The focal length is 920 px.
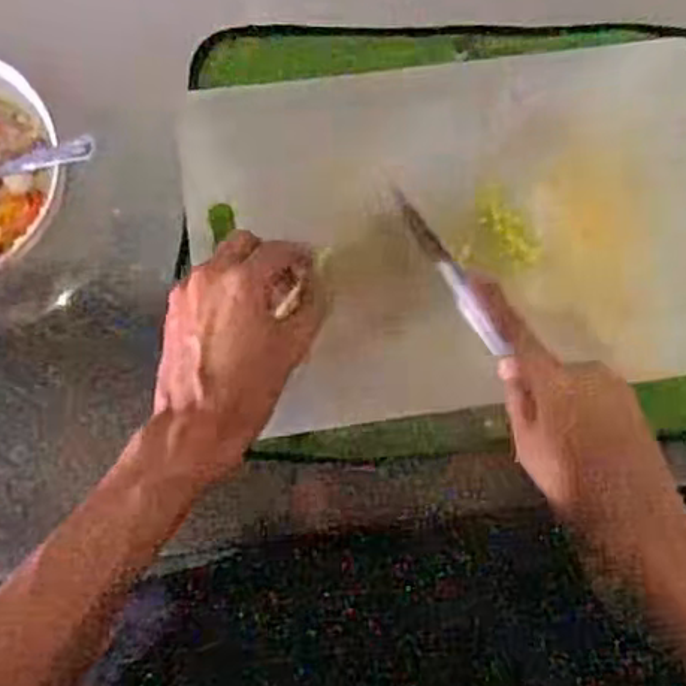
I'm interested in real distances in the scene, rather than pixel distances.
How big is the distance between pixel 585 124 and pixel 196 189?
263mm

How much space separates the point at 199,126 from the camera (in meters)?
0.587

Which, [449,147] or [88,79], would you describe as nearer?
[449,147]

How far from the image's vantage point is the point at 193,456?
1.600ft

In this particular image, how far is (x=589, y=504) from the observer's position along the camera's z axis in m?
0.496

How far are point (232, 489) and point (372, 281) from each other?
6.68 inches

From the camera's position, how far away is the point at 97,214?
91.8 cm

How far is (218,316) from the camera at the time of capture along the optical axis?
0.505 meters

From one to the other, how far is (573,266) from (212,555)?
11.78 inches

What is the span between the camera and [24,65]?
879 mm

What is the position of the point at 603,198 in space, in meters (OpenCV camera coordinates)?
(0.176, -0.099, 0.616)

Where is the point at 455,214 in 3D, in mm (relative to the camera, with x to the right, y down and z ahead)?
(73, -84, 596)

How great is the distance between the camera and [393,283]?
59.9cm

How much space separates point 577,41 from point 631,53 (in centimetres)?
3.9

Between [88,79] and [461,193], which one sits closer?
[461,193]

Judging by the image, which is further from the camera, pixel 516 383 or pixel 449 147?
pixel 449 147

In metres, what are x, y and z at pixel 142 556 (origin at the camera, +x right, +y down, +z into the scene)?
(-0.098, 0.105, 0.464)

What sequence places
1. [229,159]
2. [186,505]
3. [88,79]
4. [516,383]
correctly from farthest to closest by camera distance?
[88,79], [229,159], [516,383], [186,505]

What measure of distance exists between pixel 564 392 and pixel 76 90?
610 mm

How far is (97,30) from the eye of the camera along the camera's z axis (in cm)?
89.1

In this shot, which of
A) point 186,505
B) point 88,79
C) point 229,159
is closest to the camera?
point 186,505

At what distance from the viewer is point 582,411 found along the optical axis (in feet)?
1.644

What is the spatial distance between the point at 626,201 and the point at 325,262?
0.697 ft
